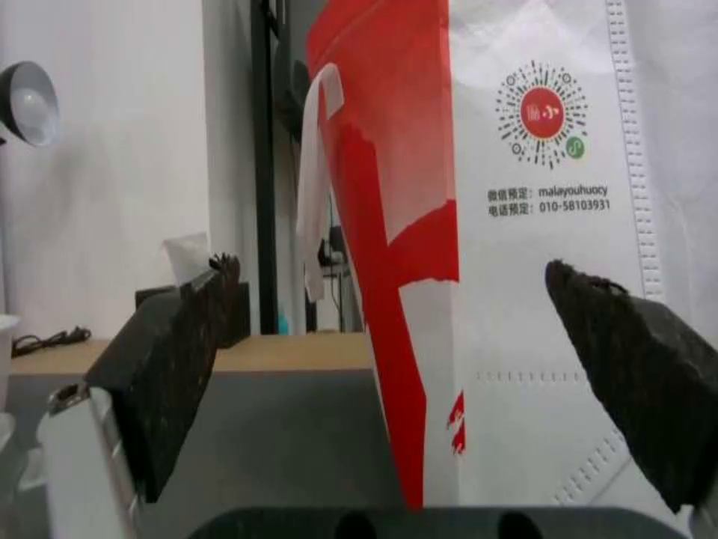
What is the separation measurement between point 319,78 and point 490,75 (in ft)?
0.394

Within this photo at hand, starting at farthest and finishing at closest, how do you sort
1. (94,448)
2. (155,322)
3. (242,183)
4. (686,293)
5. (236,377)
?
(242,183) → (236,377) → (686,293) → (155,322) → (94,448)

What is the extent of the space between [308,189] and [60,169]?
970mm

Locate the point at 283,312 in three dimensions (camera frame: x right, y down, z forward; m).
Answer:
(-0.232, 0.102, 1.094)

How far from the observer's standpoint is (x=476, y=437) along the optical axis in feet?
0.600

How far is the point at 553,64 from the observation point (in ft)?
0.635

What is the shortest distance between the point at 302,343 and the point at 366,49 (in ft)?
1.894

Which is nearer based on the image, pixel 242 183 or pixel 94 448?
pixel 94 448

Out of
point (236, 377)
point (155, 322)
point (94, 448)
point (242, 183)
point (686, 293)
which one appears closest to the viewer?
point (94, 448)

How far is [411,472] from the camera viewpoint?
214mm

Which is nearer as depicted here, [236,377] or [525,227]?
[525,227]

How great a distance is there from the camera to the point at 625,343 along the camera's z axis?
8.9cm

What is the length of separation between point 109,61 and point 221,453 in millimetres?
875

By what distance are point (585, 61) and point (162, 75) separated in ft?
3.093

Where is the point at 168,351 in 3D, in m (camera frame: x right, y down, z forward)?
(-0.044, 0.015, 0.084)

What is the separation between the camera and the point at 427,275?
0.199m

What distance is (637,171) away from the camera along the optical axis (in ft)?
0.596

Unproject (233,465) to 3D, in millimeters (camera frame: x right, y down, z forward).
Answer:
(-119, 139, 340)

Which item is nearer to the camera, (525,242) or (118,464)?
(118,464)

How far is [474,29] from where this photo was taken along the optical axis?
0.198m

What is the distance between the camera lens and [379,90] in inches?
9.00

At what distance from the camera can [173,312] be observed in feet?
0.290

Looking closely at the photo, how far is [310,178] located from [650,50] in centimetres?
20.4
